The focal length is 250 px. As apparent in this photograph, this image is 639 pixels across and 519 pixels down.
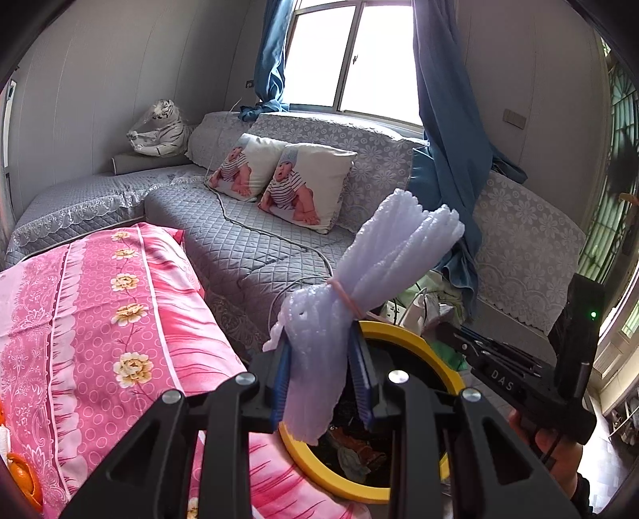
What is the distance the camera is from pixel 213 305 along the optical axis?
2.209 feet

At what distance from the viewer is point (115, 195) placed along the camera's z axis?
96.3 centimetres

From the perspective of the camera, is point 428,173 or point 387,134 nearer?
point 428,173

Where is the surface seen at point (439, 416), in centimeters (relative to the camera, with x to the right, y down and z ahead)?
(3.9, 4.7, 6.3)

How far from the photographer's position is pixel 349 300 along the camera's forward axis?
0.11m

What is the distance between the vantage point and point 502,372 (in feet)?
0.40

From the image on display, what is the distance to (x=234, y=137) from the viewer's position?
1.46 meters

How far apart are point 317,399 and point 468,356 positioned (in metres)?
0.14

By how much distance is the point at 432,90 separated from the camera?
2.252 feet

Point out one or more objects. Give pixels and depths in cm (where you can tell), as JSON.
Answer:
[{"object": "pink flowered table cover", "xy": [104, 331]}, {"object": "yellow-rimmed trash bin", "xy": [403, 331], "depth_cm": 37.5}]

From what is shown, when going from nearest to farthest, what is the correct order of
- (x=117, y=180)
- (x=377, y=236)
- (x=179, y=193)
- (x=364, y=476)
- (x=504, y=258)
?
(x=377, y=236)
(x=364, y=476)
(x=504, y=258)
(x=179, y=193)
(x=117, y=180)

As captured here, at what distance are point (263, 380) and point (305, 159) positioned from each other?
1045mm

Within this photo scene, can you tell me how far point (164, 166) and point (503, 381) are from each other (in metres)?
2.27

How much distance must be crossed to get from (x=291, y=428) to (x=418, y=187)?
2.832ft

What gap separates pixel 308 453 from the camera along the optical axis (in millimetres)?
202

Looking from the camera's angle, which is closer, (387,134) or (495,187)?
(495,187)

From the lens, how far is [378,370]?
0.08m

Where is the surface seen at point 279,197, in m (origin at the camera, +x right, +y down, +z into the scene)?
(-0.175, -0.321, 1.026)
